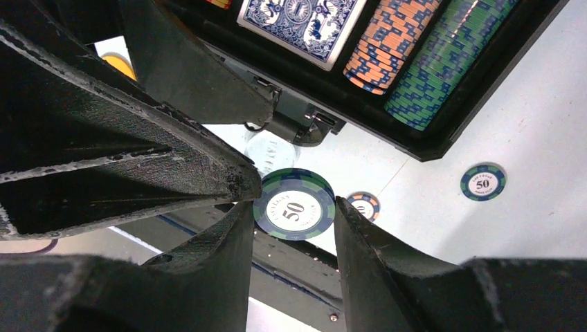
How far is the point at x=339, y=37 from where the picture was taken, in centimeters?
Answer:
24.2 cm
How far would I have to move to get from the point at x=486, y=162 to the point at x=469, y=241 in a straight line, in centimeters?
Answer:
9.6 cm
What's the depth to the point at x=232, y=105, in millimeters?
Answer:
175 mm
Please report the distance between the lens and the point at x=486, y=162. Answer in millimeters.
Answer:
288 mm
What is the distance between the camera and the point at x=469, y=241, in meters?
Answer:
0.328 m
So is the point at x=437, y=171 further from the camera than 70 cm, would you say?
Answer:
no
